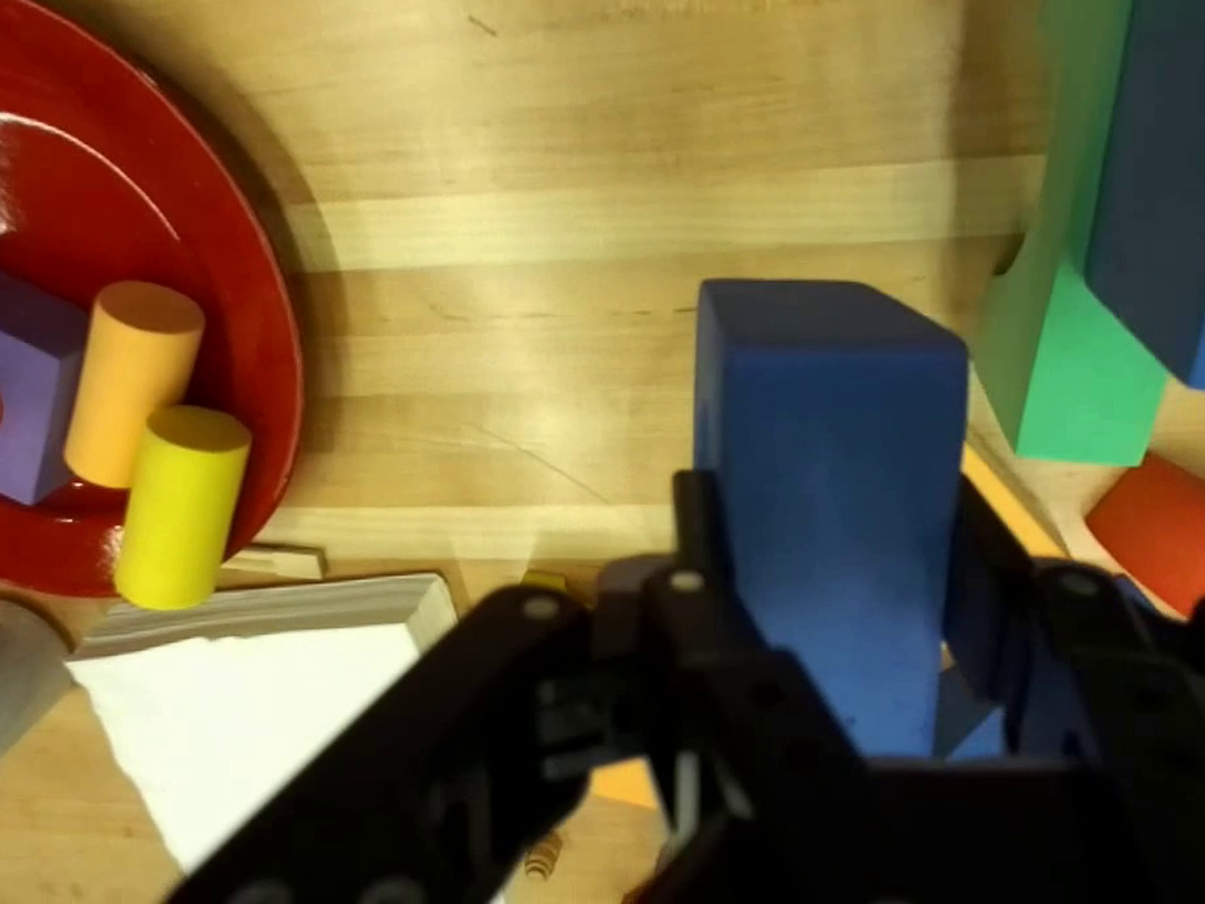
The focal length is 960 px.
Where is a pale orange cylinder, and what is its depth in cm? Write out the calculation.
Position in the image: (136, 386)
Endpoints: (113, 487), (154, 284)
Size in the image = √((154 − 113)² + (487 − 284)²) = 207 px
Actual size ≈ 8.2 cm
Depth = focal length × actual size / size in the image = 960 × 8.2 / 207 = 38.0 cm
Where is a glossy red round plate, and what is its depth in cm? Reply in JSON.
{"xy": [113, 193], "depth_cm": 36.7}
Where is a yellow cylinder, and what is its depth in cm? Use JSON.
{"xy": [183, 510], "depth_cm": 36.4}
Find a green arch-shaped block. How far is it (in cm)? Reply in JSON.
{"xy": [1063, 351], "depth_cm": 26.5}
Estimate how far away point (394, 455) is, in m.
0.402
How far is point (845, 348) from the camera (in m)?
0.143
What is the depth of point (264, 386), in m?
0.376
